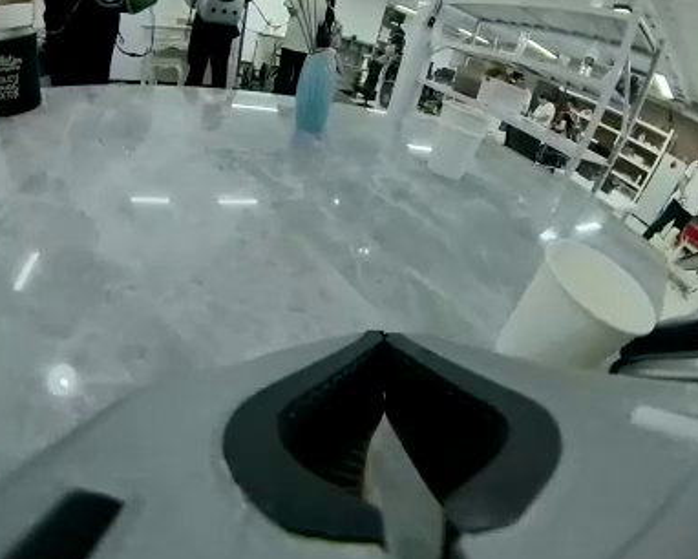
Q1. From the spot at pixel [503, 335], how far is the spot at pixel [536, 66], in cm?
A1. ~201.5 cm

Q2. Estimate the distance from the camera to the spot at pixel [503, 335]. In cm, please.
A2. ~16.2 cm

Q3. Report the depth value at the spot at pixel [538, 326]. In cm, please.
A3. ~13.4 cm

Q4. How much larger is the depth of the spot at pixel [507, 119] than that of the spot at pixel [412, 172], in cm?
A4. ~115.2 cm

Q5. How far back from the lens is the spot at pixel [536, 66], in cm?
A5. ~116.3 cm

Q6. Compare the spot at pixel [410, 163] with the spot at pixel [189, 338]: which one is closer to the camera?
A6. the spot at pixel [189, 338]

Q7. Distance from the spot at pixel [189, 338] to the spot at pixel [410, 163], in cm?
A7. ~34.4 cm

